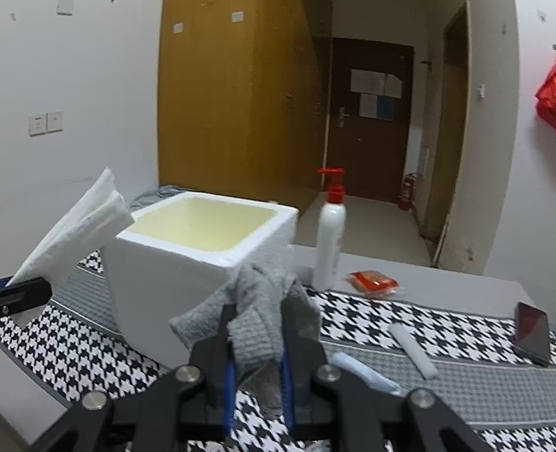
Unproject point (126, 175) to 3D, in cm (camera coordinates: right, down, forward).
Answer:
(-80.6, -27.4, 149.7)

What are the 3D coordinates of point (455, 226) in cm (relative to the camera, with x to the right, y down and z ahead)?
(120.4, -0.5, 184.8)

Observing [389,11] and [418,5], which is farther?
[389,11]

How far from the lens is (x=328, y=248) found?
0.481m

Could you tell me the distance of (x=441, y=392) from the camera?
0.300m

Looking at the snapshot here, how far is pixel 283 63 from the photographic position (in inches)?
71.77

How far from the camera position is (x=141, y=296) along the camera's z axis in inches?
11.47

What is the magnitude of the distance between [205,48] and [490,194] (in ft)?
5.457

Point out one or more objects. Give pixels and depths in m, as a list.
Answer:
- white foam box [201, 280]: 0.252 m
- grey sock [256, 320]: 0.092 m
- bench [483, 376]: 0.316 m

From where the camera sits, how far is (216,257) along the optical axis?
0.252m

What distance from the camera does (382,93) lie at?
11.394 feet

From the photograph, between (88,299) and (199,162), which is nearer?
(88,299)

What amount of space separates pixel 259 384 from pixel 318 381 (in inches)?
1.59

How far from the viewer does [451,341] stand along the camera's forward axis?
1.275 ft

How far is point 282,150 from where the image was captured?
214.4 centimetres

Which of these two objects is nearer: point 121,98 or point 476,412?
point 476,412

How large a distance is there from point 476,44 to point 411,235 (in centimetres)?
192.3

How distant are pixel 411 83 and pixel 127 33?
3301mm
